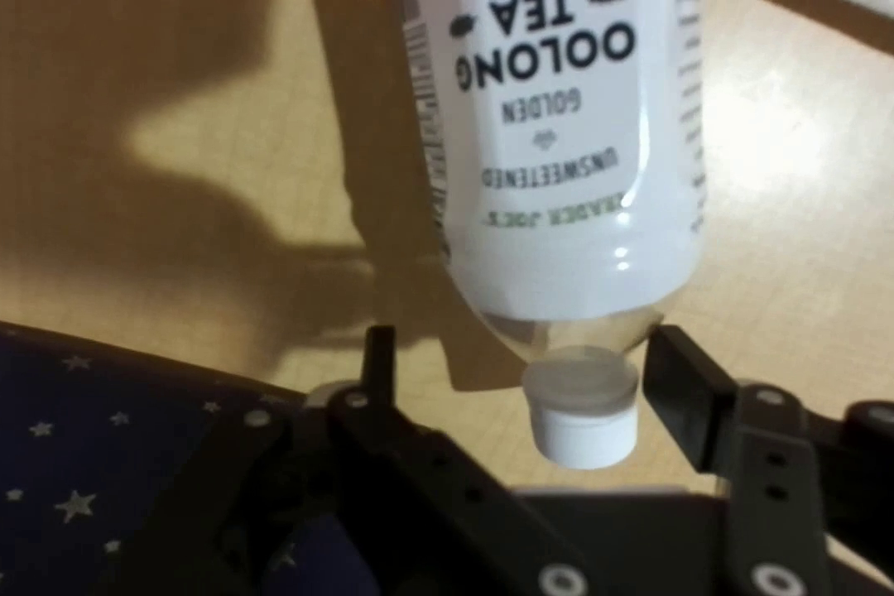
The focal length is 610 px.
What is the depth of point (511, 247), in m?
0.138
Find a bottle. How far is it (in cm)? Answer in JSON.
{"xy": [557, 89], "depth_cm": 12.3}
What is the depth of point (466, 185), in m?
0.139
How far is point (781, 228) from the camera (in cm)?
19.9
